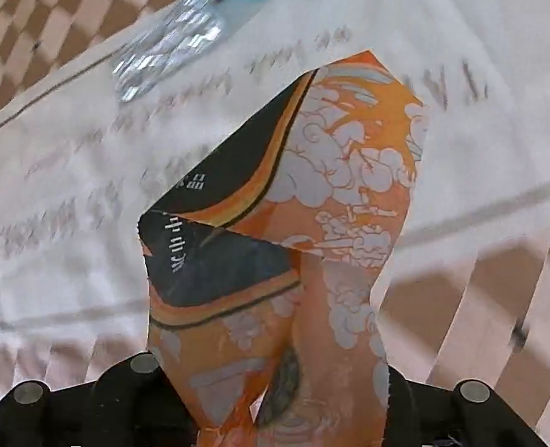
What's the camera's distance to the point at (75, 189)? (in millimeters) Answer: 289 millimeters.
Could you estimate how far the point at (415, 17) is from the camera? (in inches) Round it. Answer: 9 inches.
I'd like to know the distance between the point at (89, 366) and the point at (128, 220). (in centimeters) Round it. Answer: 13 centimeters.
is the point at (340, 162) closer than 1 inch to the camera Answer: No.
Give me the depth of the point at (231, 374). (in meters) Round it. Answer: 0.07 meters.
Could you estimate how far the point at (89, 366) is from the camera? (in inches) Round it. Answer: 11 inches.
